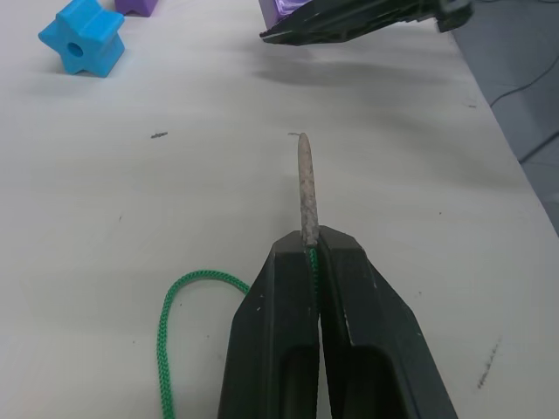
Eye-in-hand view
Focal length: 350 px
### I need to know which of pixel column 455, row 196 and pixel column 478, row 96 is farther from the camera.
pixel column 478, row 96

### Give me the range from the camera to pixel column 155, row 243. Report lengths in m.
0.13

### How far off is pixel column 158, row 248 from pixel column 472, row 188? Report lengths in m.
0.13

### From the camera, how far is pixel column 158, row 248? Report lengths in m.
0.13

### Can you tell how far pixel column 83, row 380 is from the camera? Report lengths in m.
0.10

### How much distance separates the camera from pixel column 411, row 148? Report lengths in m.
0.16

### Tell me the distance from the camera to pixel column 472, row 188. Report lengths in m.
0.15

### Estimate the true distance between pixel column 155, row 243 and pixel column 411, row 148. Report lengths in m.
0.12

